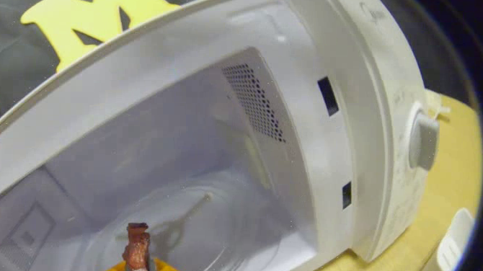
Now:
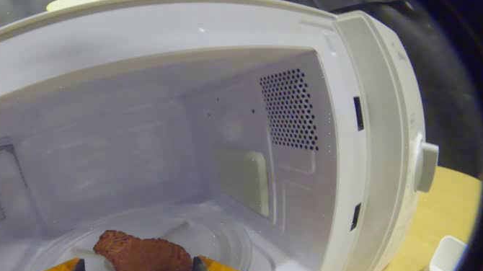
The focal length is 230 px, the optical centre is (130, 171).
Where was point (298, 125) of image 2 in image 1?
[263, 117]
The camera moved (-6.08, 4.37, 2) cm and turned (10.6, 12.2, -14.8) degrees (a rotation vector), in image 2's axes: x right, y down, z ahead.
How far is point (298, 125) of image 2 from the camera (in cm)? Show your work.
Match in image 1: (263, 117)
Lens distortion: too large to triangulate
Depth by eye ≈ 13.9 cm
